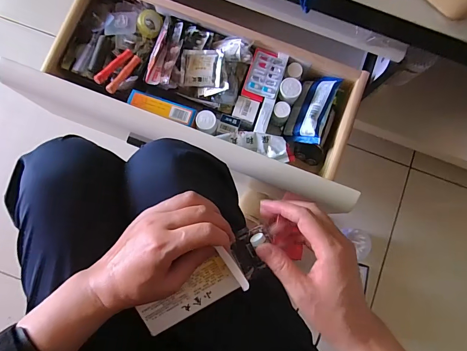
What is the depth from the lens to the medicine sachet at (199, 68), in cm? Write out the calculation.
Edge pixels: (180, 68), (221, 68)
Real size across the line of sight ≈ 7.3 cm
Size in pixels = 221 − 180 = 41 px
Focal length ≈ 320 px
Depth = focal length × real size ÷ size in pixels = 320 × 7.3 ÷ 41 = 57.0 cm
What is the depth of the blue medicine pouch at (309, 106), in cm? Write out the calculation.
Edge pixels: (323, 77), (299, 143)
Real size across the line of sight ≈ 13.1 cm
Size in pixels = √((323 − 299)² + (143 − 77)²) = 70 px
Depth = focal length × real size ÷ size in pixels = 320 × 13.1 ÷ 70 = 59.9 cm
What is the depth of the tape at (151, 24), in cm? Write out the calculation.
Edge pixels: (149, 9), (149, 39)
Real size across the line of sight ≈ 5.7 cm
Size in pixels = 39 − 9 = 30 px
Depth = focal length × real size ÷ size in pixels = 320 × 5.7 ÷ 30 = 60.8 cm
